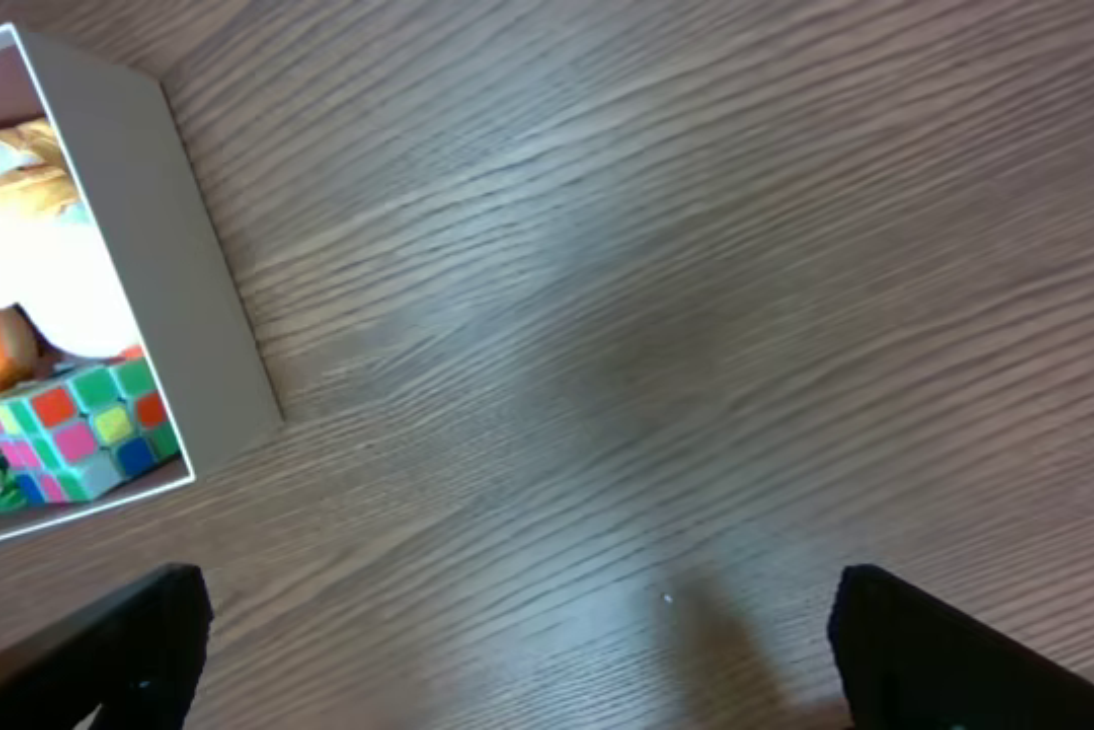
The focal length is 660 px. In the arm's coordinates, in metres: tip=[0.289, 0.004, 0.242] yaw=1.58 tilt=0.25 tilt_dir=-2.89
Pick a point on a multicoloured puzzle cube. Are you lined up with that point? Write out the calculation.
Multicoloured puzzle cube: at (80, 424)
Where the gripper would land: (540, 341)
Error right in the picture: about -0.212 m
Error up in the picture: about -0.034 m
Picture right, in the arm's axes = (cos(yaw), sin(yaw)) = (cos(1.58), sin(1.58)) = (-0.009, 1.000)
Picture up, in the arm's axes = (-sin(yaw), cos(yaw)) = (-1.000, -0.009)
Move = error right * picture right + error up * picture up = -0.212 * (-0.009, 1.000) + (-0.034) * (-1.000, -0.009) = (0.036, -0.212) m
Target = tip + move = (0.289, 0.004) + (0.036, -0.212) = (0.325, -0.208) m
Length of the move = sqrt(0.036^2 + (-0.212)^2) = 0.215 m
Lined up (within 0.02 m)? 0.215 >= 0.02, so no
